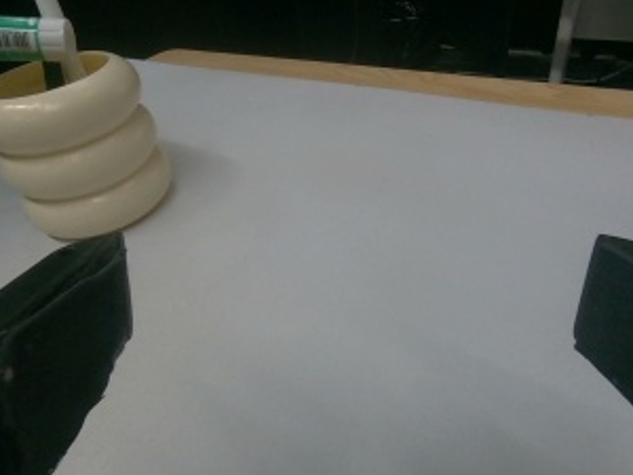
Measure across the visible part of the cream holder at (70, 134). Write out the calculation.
Real size ≈ 9.6 cm
Opposite edges: (1, 172), (152, 118)
Apparent size = √((152 − 1)² + (172 − 118)²) = 160 px
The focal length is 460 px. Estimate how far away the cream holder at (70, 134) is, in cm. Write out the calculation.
Distance from the camera = focal length × real size / apparent size = 460 × 9.6 / 160 = 27.6 cm
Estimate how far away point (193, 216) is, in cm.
31.5
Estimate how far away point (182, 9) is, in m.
1.01
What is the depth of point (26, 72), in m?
0.31
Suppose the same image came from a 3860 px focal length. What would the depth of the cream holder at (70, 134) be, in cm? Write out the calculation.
Distance from the camera = focal length × real size / apparent size = 3860 × 9.6 / 160 = 231.6 cm
